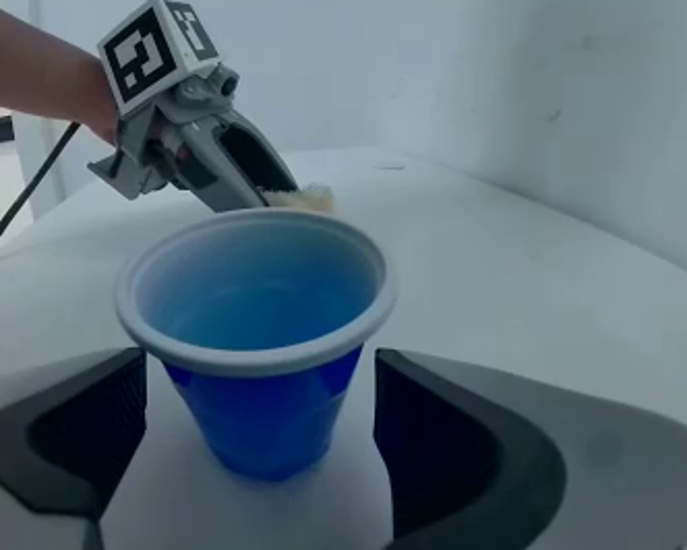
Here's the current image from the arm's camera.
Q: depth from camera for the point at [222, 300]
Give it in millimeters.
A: around 90 mm
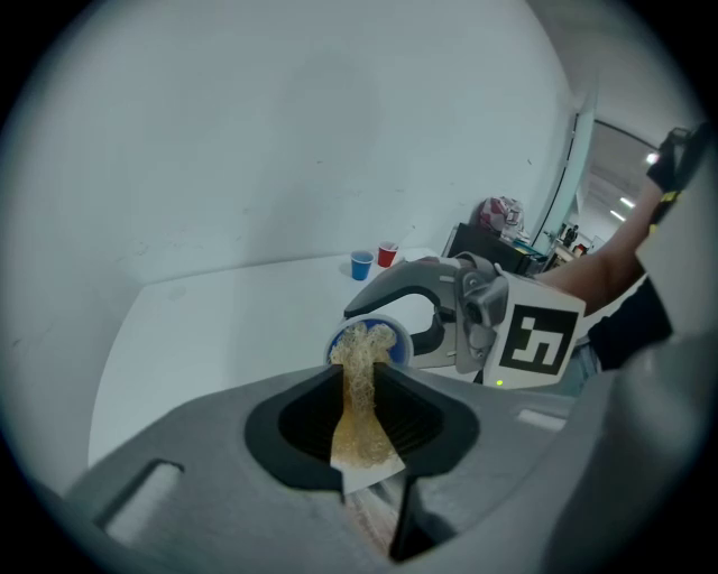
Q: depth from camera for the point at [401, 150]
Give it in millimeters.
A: around 465 mm
